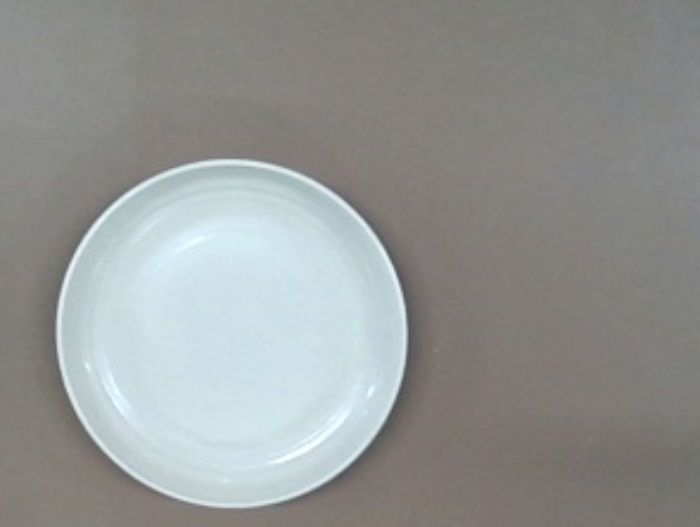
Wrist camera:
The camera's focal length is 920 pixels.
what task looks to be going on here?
Unclear, maybe handling a plate
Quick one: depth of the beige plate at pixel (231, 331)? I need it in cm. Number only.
53.5
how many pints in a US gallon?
There are 8 US pints in a US gallon.
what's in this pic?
A round, shiny white plate with nothing on it sits on a plain brownish-grey surface, left of centre.
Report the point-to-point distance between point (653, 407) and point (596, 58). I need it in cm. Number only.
20.3
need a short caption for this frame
An empty white plate on a plain grey-brown surface.
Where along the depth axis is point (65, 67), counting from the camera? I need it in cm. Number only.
52.6
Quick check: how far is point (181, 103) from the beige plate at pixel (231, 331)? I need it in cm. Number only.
13.2
